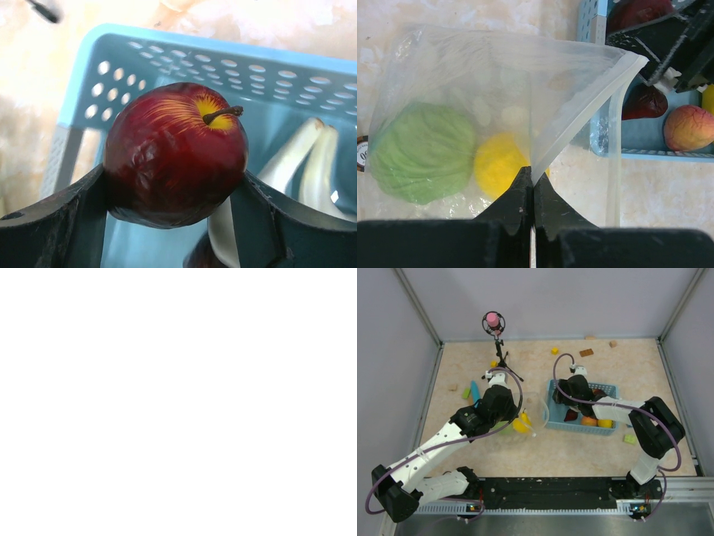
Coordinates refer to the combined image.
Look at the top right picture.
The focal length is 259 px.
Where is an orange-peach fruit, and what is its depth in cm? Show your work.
Location: (691, 127)
Endpoints: (685, 105), (696, 148)
Apparent size = sqrt((696 - 685)^2 + (148 - 105)^2) = 44 px
Real size: about 6.2 cm
Depth = focal length * real size / apparent size = 259 * 6.2 / 44 = 36.5 cm
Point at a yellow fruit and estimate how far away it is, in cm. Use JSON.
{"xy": [498, 163], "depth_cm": 24.1}
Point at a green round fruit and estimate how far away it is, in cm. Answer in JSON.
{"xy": [421, 151], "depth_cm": 24.0}
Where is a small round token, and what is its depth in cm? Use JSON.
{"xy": [358, 153], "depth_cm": 27.5}
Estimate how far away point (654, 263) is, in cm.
3.1
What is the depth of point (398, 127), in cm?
23.4
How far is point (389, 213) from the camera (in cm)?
28.7
